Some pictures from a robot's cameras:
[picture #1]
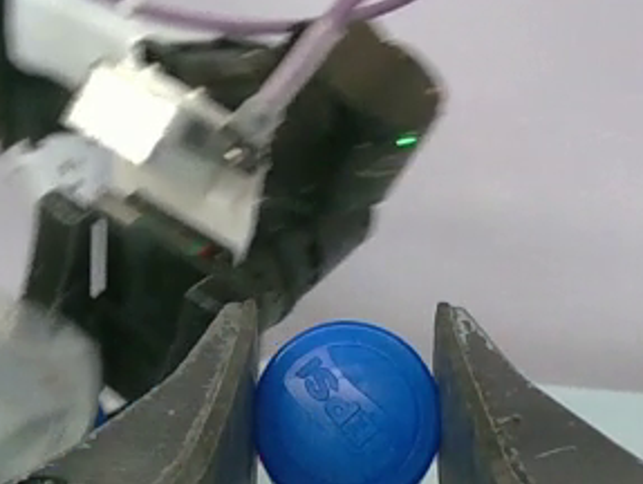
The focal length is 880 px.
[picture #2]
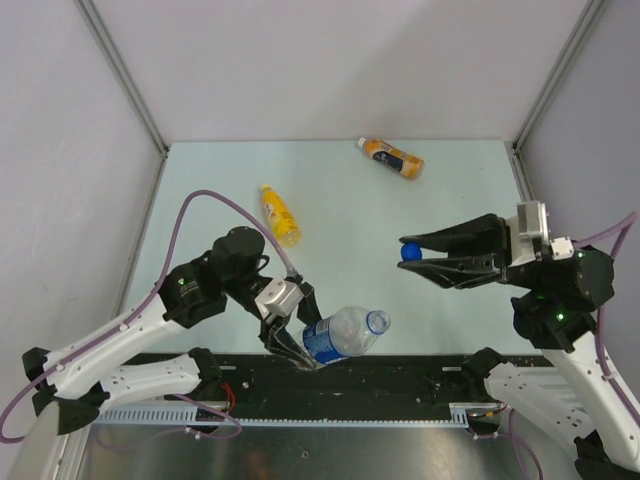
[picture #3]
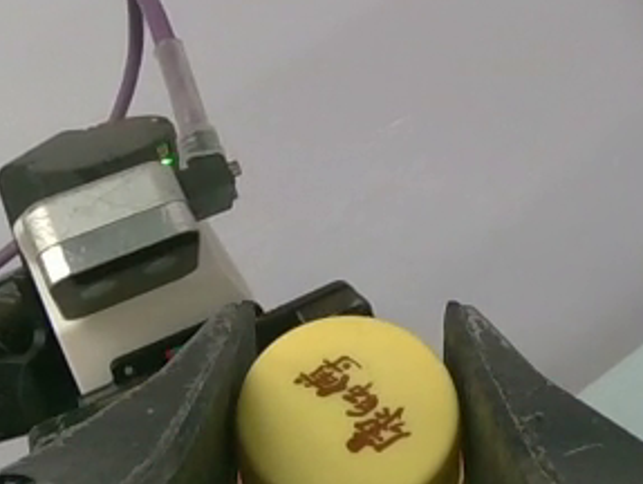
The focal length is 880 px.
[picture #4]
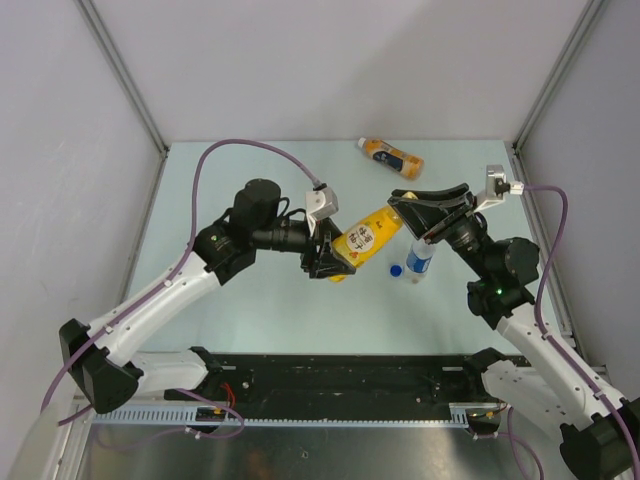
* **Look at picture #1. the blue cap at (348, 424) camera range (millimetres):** 132
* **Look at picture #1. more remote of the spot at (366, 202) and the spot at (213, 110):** spot at (366, 202)
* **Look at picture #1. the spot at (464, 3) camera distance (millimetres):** 815
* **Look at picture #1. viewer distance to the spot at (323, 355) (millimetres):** 137
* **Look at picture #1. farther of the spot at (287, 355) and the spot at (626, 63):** spot at (626, 63)
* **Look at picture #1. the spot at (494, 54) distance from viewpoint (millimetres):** 841
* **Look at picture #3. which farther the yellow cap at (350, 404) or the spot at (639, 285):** spot at (639, 285)
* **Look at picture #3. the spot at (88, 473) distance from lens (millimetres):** 81
